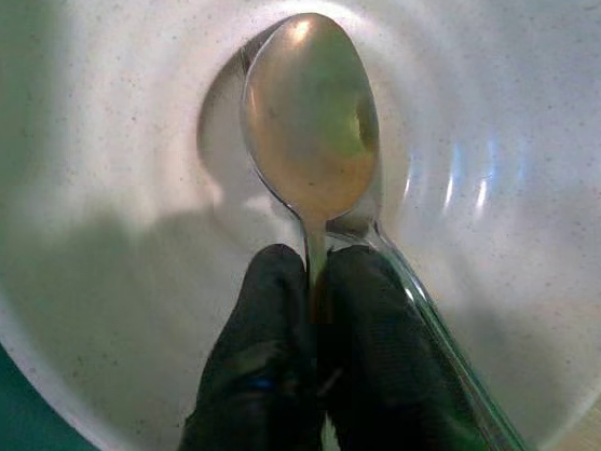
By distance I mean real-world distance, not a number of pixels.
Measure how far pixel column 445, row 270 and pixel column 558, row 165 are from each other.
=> 0.045 m
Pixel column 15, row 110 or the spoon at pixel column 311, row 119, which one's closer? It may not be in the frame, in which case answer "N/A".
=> Pixel column 15, row 110
